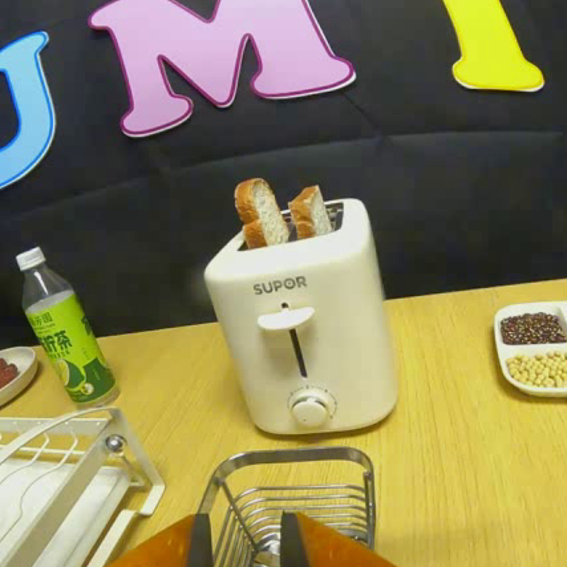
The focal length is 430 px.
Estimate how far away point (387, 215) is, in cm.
57.1
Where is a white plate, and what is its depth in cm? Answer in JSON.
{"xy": [17, 355], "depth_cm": 67.3}
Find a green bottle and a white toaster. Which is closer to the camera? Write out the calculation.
Green bottle: at (59, 322), depth ≈ 42.4 cm
White toaster: at (295, 291), depth ≈ 27.0 cm
Depths: 27.0 < 42.4
Closer: white toaster
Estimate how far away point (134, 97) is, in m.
0.531
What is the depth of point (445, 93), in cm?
46.3
